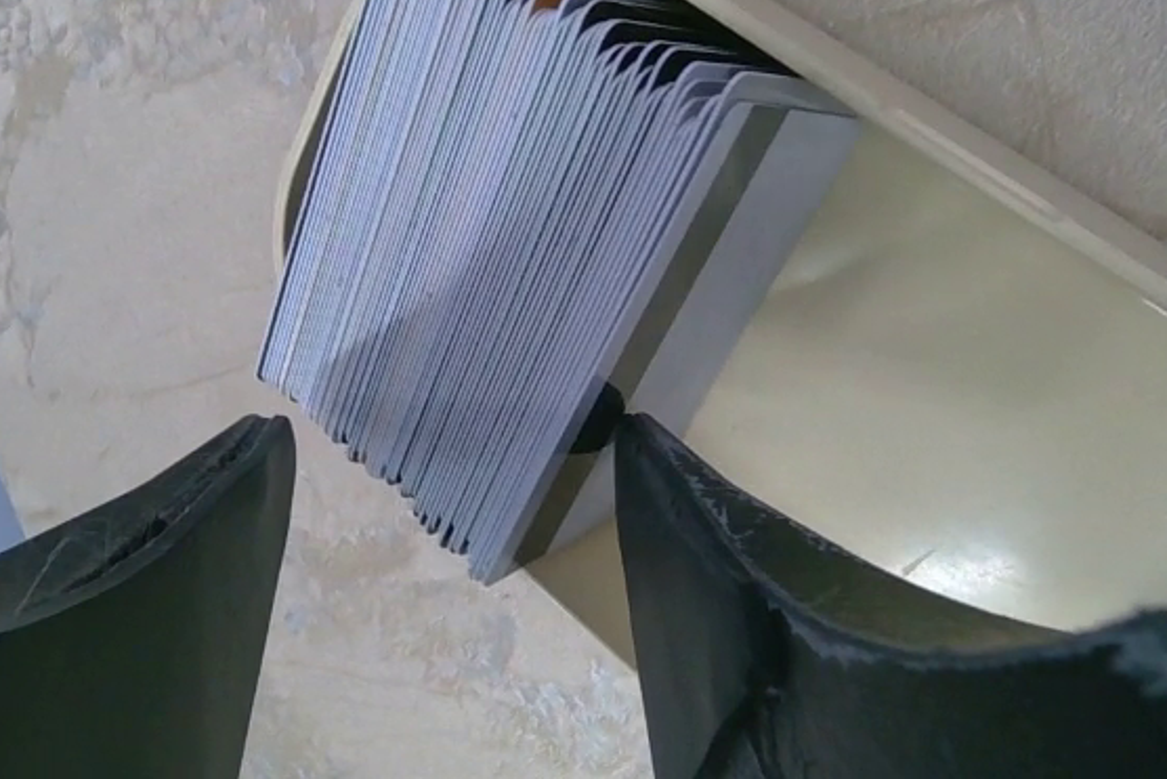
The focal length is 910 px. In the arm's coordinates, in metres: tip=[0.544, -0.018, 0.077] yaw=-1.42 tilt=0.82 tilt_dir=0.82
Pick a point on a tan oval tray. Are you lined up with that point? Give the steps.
Tan oval tray: pixel (1012, 402)
Spot straight below the gripper: (451, 436)
Gap right in the image ~ 0.077 m
Gap up in the image ~ 0.005 m
Image right, in the arm's axes = (cos(yaw), sin(yaw)) = (cos(-1.42), sin(-1.42)) = (0.150, -0.989)
Image up, in the arm's axes = (-sin(yaw), cos(yaw)) = (0.989, 0.150)
Move = gap right * image right + gap up * image up = 0.077 * (0.150, -0.989) + 0.005 * (0.989, 0.150) = (0.016, -0.075) m
Target = tip + move = (0.544, -0.018) + (0.016, -0.075) = (0.560, -0.093) m
Distance to move = sqrt(0.016**2 + (-0.075)**2) = 0.077 m
Lined up (within 0.02 m)? 0.077 >= 0.02, so no
